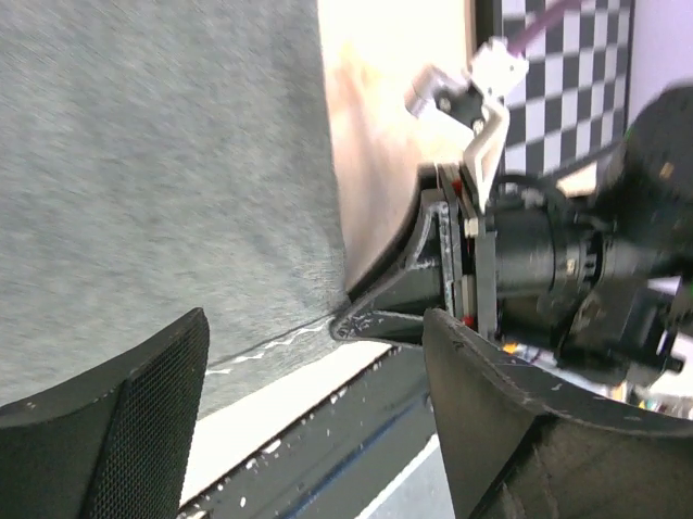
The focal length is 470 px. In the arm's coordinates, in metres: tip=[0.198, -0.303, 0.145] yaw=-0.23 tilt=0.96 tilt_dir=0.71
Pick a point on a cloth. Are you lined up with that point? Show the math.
Cloth: at (92, 189)
Where the gripper would land if lowered vertically: (157, 268)
Offset right in the image ≈ -0.030 m
Offset up in the image ≈ 0.041 m
Image right, in the arm's axes = (cos(yaw), sin(yaw)) = (cos(-0.23), sin(-0.23)) = (0.974, -0.228)
Image up, in the arm's axes = (-sin(yaw), cos(yaw)) = (0.228, 0.974)
Move = offset right × image right + offset up × image up = -0.030 × (0.974, -0.228) + 0.041 × (0.228, 0.974) = (-0.020, 0.047) m
New position = tip + move = (0.198, -0.303) + (-0.020, 0.047) = (0.178, -0.256) m
Length of the move = √((-0.020)² + 0.047²) = 0.051 m
Lined up (within 0.02 m)? 0.051 ≥ 0.02, so no
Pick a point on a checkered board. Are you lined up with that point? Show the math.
Checkered board: at (566, 103)
Where the gripper would land if lowered vertically: (157, 268)
Offset right in the image ≈ 0.411 m
Offset up in the image ≈ 0.129 m
Image right, in the arm's axes = (cos(yaw), sin(yaw)) = (cos(-0.23), sin(-0.23)) = (0.974, -0.228)
Image up, in the arm's axes = (-sin(yaw), cos(yaw)) = (0.228, 0.974)
Move = offset right × image right + offset up × image up = 0.411 × (0.974, -0.228) + 0.129 × (0.228, 0.974) = (0.430, 0.032) m
New position = tip + move = (0.198, -0.303) + (0.430, 0.032) = (0.628, -0.271) m
Length of the move = √(0.430² + 0.032²) = 0.431 m
Lined up (within 0.02 m)? 0.431 ≥ 0.02, so no
